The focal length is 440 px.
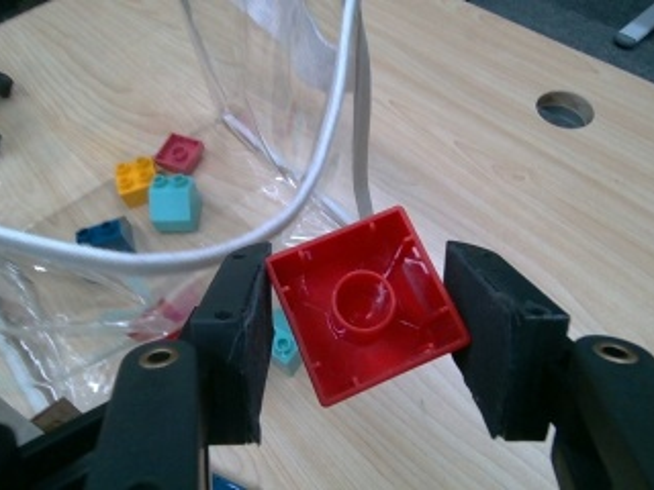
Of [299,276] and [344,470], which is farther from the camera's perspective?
[344,470]

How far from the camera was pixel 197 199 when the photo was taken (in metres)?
0.349

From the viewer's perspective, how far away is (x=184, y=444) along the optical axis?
0.052m

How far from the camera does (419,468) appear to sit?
0.837 ft

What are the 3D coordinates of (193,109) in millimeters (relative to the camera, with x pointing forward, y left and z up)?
(423, 128, 130)

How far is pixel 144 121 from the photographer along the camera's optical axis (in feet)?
1.365

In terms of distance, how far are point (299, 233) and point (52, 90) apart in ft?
1.037

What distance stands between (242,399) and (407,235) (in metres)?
0.049

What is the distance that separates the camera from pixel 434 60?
0.448 m

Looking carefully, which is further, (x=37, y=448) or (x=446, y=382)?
(x=446, y=382)

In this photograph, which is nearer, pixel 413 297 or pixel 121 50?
pixel 413 297

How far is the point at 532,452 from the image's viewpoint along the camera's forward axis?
0.846ft

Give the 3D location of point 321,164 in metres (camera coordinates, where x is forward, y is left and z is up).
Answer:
(0.133, 0.002, 0.024)

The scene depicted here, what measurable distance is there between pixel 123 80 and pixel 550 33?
1.555 meters

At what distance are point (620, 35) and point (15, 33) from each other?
5.551ft

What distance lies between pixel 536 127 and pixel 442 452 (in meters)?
0.287

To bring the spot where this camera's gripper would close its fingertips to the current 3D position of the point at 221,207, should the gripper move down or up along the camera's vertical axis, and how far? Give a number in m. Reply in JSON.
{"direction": "up", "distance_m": 0.039}

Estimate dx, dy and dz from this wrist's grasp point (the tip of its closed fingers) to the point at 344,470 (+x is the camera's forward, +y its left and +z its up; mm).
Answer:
(144, -3, -122)

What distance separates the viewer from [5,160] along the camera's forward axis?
1.300 ft

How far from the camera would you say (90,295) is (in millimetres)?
321

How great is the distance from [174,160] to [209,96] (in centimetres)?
9.2

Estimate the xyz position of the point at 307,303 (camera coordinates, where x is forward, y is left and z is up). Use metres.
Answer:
(0.100, 0.004, -0.013)

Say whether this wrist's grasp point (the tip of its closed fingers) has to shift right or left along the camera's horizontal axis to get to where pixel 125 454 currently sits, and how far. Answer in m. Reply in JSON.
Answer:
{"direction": "left", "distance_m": 0.030}

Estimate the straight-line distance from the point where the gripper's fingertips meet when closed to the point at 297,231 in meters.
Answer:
0.234

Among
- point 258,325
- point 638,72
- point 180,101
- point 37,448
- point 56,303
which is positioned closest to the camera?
point 37,448

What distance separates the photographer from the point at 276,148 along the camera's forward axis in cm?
38.7

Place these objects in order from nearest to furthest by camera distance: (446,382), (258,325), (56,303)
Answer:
(258,325), (446,382), (56,303)
